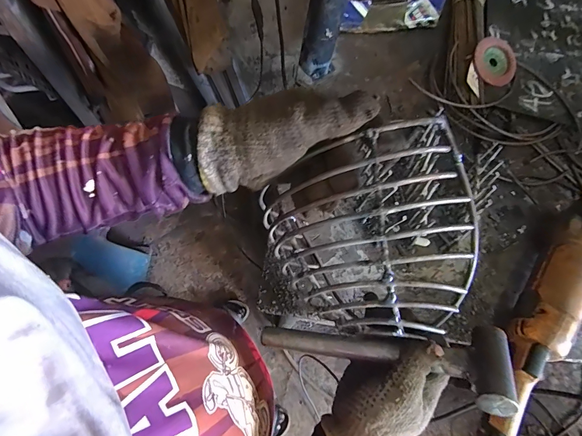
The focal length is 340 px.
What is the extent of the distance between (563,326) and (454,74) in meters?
0.42

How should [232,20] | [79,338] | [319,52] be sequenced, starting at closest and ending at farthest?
[79,338] → [319,52] → [232,20]

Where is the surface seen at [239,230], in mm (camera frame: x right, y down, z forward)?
(-213, 52, 1412)

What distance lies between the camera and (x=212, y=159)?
269 millimetres

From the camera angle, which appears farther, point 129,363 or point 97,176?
point 97,176

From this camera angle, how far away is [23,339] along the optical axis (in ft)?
0.56

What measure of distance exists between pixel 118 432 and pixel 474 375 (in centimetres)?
27.9

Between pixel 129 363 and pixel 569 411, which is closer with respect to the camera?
pixel 129 363

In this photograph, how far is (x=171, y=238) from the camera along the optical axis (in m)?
1.40

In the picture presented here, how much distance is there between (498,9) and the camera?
66.7 cm

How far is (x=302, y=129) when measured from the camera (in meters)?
0.25

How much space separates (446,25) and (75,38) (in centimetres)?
75.6

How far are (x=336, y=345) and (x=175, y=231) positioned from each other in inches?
46.53

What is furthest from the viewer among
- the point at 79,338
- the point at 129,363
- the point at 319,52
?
the point at 319,52

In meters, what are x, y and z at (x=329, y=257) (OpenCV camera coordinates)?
(0.053, 0.054, 0.463)

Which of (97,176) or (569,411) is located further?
(569,411)

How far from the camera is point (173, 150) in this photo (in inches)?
10.52

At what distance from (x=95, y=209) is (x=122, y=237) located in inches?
46.13

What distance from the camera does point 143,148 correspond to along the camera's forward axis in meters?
0.28

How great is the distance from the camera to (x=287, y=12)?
41.71 inches

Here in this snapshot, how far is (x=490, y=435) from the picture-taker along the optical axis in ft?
1.17

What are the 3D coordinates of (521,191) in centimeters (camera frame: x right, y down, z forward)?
(36.2, -4.2, 53.2)

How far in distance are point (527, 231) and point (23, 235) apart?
0.62 m
